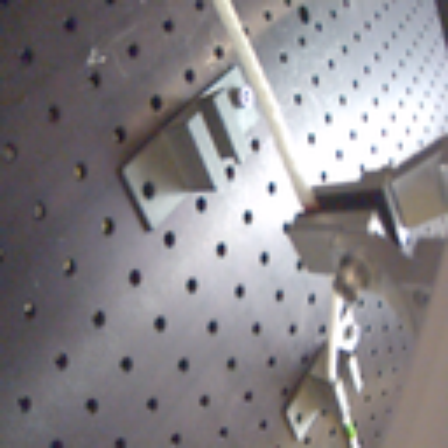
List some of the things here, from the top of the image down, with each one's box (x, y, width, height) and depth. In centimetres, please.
1. gray metal bracket: [122, 66, 137, 165], 17.2 cm
2. gray metal bracket: [287, 346, 63, 95], 26.5 cm

